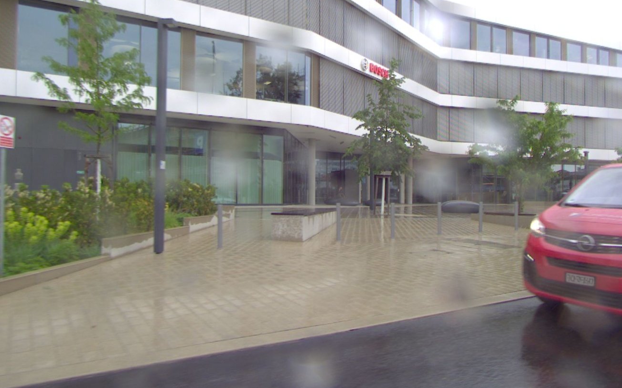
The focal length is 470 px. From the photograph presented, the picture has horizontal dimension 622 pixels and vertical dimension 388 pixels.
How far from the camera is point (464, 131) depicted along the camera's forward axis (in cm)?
4435

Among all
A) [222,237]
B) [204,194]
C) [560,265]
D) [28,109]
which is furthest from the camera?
[28,109]

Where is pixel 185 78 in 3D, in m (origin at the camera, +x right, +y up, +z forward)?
(-6.39, 5.64, 23.56)

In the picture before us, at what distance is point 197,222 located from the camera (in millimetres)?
13261

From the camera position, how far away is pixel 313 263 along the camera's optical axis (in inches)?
321

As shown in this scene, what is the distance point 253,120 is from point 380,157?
8189 millimetres

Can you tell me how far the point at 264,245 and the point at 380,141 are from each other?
13560 mm

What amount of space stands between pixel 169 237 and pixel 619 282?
30.0 ft

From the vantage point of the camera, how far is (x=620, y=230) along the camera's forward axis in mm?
5190

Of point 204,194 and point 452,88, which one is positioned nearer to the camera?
point 204,194

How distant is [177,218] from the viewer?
13393 millimetres

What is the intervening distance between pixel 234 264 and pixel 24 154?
1744 centimetres

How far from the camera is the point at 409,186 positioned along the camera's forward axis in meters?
45.9

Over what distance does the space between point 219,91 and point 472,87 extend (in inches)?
1153

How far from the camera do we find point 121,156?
23.1 m

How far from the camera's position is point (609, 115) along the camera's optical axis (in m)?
50.3

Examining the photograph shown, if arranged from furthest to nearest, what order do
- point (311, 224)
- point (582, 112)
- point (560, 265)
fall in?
1. point (582, 112)
2. point (311, 224)
3. point (560, 265)

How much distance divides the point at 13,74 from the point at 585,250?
21.5m

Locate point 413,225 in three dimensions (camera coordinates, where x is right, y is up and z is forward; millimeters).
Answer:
(3252, -953, 15021)

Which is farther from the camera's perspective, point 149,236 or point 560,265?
point 149,236

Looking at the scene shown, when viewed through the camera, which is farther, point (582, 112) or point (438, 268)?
point (582, 112)

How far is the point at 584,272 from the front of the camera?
18.0 feet

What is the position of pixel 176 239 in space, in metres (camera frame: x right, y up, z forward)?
(-3.25, -1.04, 11.28)
